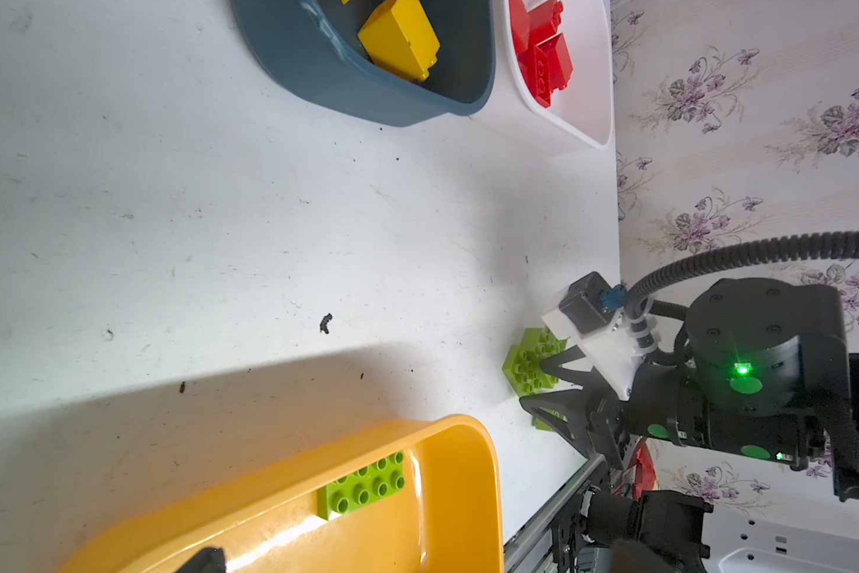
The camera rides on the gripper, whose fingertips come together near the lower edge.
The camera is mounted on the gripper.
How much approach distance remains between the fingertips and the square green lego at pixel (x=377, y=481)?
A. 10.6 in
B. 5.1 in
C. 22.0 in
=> B. 5.1 in
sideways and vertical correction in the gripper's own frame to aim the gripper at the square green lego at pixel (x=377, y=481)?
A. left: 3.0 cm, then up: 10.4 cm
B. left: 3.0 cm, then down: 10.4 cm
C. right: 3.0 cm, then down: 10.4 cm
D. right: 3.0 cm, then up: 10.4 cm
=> B. left: 3.0 cm, then down: 10.4 cm
